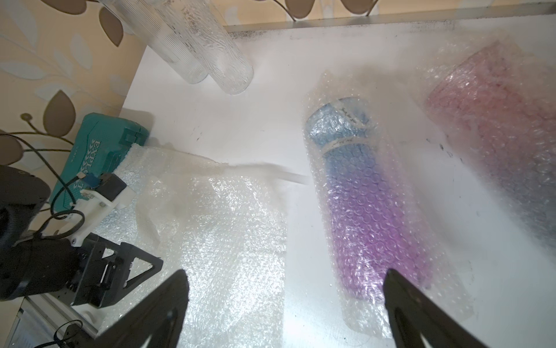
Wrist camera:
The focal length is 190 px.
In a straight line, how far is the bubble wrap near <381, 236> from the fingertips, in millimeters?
About 156 millimeters.

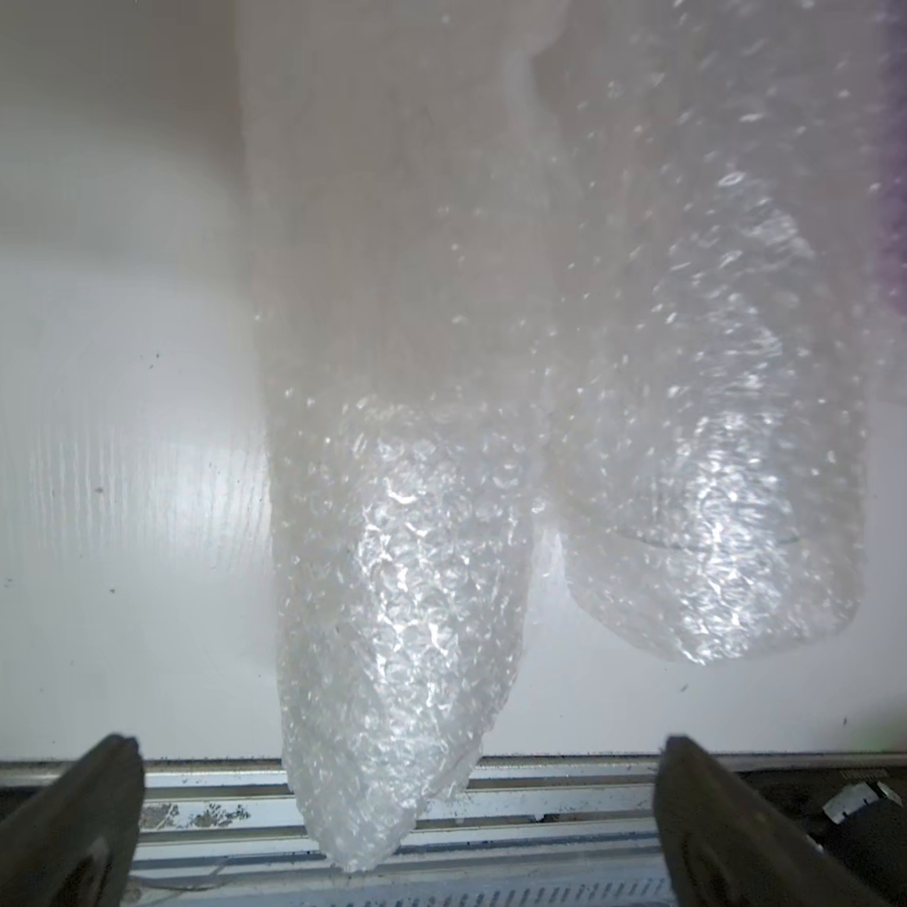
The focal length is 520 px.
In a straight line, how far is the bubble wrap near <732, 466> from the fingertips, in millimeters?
About 116 millimeters.

